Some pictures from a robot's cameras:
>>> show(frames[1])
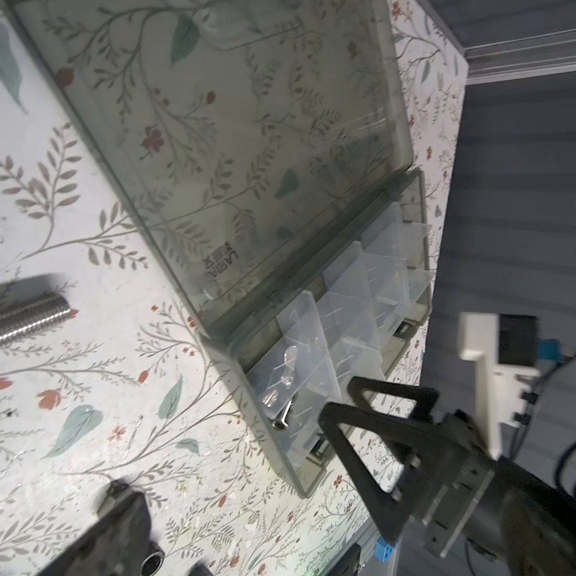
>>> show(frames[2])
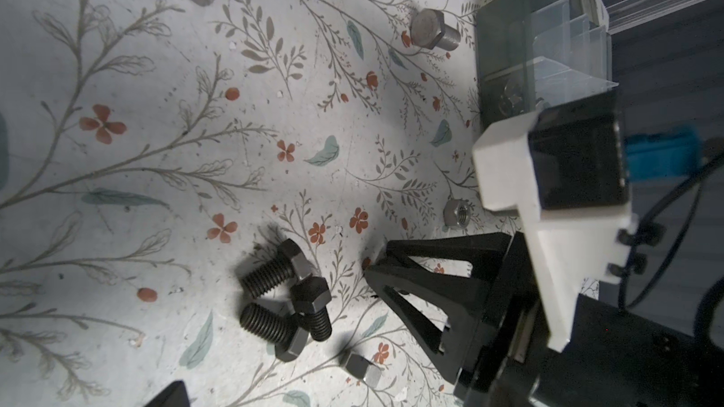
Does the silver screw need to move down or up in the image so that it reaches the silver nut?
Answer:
down
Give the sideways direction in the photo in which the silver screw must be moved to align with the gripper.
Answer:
left
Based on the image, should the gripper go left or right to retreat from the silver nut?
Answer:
left
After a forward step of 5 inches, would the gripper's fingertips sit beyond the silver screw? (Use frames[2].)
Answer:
no
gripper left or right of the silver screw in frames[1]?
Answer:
right
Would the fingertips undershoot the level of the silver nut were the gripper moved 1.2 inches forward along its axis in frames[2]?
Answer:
yes
